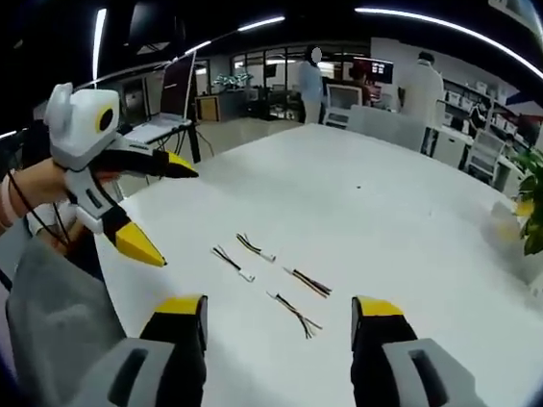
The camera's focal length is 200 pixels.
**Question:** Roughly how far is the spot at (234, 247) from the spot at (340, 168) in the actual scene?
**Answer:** 437 mm

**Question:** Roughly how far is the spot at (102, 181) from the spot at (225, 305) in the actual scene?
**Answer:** 240 mm

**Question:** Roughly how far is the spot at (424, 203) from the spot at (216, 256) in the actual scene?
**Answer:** 552 mm

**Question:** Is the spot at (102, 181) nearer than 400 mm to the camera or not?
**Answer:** Yes

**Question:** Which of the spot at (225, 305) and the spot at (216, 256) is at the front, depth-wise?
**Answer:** The spot at (225, 305)

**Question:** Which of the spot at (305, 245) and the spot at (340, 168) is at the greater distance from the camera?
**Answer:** The spot at (340, 168)

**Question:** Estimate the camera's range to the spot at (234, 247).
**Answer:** 354 mm

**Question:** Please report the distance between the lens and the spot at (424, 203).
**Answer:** 456 mm

